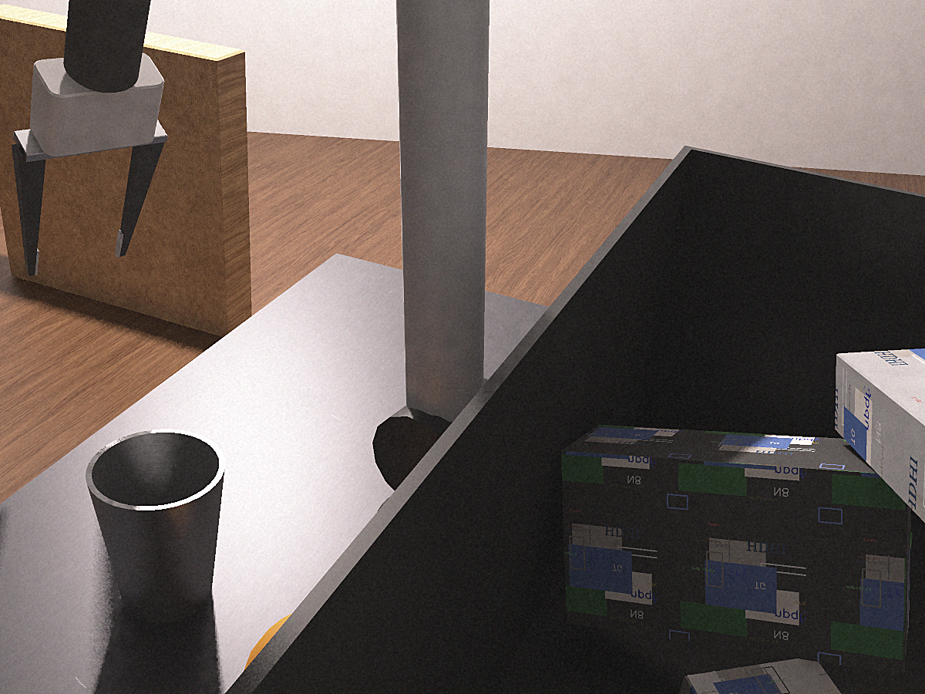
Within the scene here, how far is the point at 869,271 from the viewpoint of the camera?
1.997 ft

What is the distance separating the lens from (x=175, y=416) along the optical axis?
69.8 centimetres

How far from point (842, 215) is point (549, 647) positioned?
0.316 meters

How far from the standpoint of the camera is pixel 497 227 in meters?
2.808

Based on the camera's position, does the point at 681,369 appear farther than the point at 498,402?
Yes

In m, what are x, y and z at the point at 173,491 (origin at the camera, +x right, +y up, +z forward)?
(-0.163, -0.082, 0.549)

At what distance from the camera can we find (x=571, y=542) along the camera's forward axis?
0.489m

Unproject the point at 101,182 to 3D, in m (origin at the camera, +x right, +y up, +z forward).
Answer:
(-0.766, 0.349, 2.065)

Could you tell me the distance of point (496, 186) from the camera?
310.1cm

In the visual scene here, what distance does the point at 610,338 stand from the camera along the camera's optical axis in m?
0.535

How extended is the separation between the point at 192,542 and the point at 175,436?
0.064 m

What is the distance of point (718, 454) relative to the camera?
0.464 meters

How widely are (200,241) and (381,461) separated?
1609 mm

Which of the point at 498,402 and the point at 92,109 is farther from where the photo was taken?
the point at 92,109

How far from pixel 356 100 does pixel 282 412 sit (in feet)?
9.124

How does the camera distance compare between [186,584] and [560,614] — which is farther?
[560,614]

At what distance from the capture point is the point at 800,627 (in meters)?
0.445
